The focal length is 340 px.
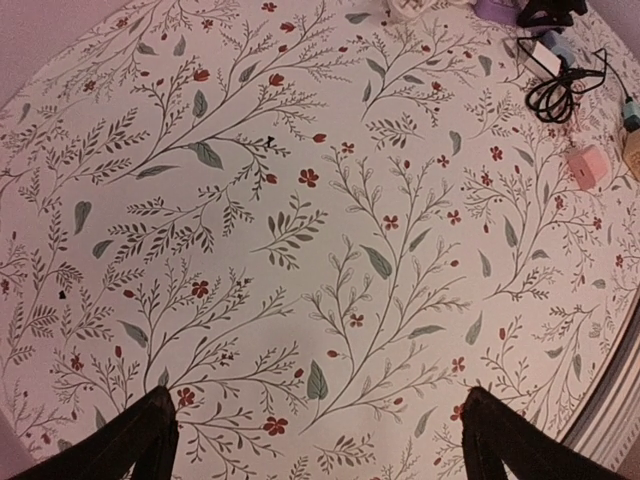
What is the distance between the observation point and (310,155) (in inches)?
11.40

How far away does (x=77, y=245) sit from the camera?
252 millimetres

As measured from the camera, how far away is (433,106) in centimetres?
31.4

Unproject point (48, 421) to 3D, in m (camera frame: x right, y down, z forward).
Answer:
(-0.251, 0.174, 0.217)

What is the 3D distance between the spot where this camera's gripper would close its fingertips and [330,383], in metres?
0.18

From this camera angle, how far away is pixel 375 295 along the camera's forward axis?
0.896ft

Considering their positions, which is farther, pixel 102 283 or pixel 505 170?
pixel 505 170

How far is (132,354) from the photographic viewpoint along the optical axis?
9.53 inches

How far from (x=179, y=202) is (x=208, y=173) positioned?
35mm

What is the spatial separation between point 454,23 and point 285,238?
338 mm

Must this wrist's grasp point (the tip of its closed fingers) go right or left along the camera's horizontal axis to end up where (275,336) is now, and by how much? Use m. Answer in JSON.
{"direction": "left", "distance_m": 0.033}

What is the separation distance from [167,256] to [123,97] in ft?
0.56

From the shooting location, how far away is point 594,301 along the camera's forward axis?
297mm

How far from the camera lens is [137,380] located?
23.8cm

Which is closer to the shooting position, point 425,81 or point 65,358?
point 65,358

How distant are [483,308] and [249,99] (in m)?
0.29

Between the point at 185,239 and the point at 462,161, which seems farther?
the point at 462,161

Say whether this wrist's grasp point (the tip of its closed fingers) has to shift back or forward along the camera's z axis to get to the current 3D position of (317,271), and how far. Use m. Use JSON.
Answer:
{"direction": "forward", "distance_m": 0.179}

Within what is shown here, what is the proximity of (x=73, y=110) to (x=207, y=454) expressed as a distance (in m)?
0.35

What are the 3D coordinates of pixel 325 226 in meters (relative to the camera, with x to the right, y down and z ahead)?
(0.007, -0.007, 0.279)

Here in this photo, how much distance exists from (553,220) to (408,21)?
278 mm

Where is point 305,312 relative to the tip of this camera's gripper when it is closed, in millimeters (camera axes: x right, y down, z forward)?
(-10, 9, 172)

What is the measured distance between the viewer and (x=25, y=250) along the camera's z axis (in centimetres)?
24.4

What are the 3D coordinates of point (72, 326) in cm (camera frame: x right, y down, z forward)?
(-21.4, 8.0, 23.9)

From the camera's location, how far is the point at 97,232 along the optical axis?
25.7cm
